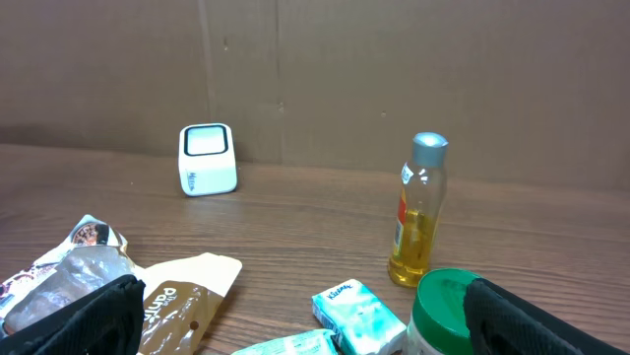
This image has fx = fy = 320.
Quick one: lateral offset from the jaws to the teal packet at 350,312 in mm? Return JSON. Positive means left. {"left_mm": -33}
distance camera the teal packet at 350,312
In mm, please. Return JSON. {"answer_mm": 281}
